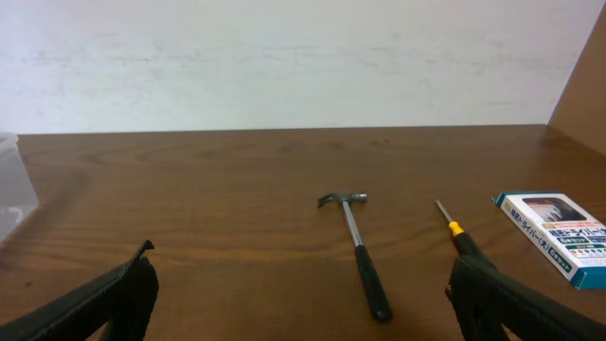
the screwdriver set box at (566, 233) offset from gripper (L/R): 11.1 in to the right.
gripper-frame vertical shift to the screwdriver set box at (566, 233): 4.9 in down.
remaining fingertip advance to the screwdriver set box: 7.7 in.
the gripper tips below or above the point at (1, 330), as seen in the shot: Above.
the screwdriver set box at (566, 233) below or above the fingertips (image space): Above.
